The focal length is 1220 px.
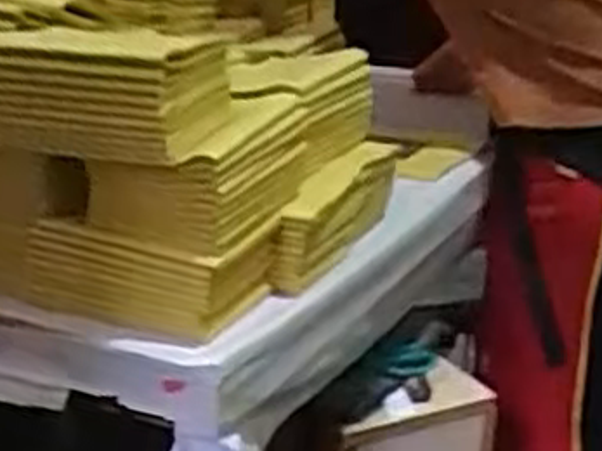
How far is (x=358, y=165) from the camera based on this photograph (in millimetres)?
1106

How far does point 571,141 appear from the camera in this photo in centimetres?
137.9

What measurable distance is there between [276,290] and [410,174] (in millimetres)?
332

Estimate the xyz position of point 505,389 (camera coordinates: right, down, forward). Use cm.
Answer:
(25.0, 20.0, 149.2)

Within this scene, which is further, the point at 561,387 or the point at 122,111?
the point at 561,387

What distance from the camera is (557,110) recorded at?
4.414 feet

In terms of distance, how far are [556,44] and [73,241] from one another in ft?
2.48

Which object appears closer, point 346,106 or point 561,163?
point 346,106

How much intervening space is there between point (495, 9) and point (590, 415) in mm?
567

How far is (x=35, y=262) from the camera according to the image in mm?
964

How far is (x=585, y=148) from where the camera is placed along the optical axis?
1359 millimetres

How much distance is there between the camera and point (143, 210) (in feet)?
2.96

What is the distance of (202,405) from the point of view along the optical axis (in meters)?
0.93

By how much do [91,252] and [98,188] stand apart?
53 millimetres

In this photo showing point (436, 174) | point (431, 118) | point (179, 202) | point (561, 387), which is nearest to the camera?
point (179, 202)

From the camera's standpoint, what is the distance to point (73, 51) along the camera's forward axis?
0.93 m

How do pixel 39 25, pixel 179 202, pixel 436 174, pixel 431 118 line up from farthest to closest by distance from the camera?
pixel 431 118 > pixel 436 174 > pixel 39 25 > pixel 179 202

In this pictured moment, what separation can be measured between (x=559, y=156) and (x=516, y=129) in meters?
0.06

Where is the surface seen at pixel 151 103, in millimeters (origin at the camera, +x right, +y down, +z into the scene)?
(-111, -91, 911)

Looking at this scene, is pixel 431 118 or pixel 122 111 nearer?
pixel 122 111

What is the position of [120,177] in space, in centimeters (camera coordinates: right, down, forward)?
(-13.8, -3.7, 93.6)

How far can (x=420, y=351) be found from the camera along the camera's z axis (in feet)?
4.21

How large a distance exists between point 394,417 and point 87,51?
53.2cm
